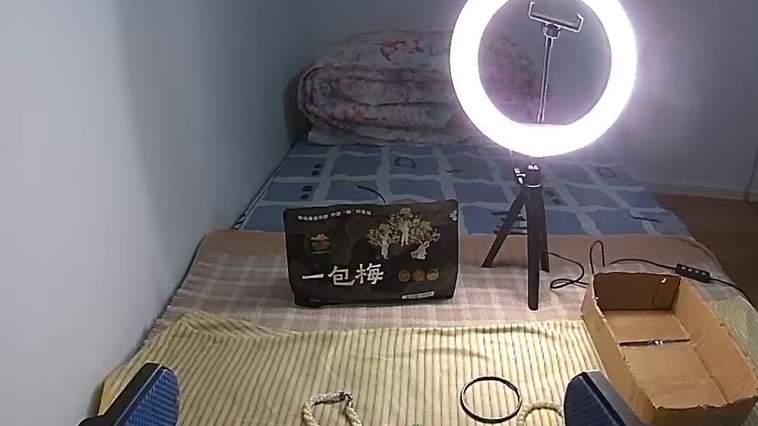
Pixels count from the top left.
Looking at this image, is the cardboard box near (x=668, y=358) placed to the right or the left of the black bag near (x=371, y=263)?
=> right
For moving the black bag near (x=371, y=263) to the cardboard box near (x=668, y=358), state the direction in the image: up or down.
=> down
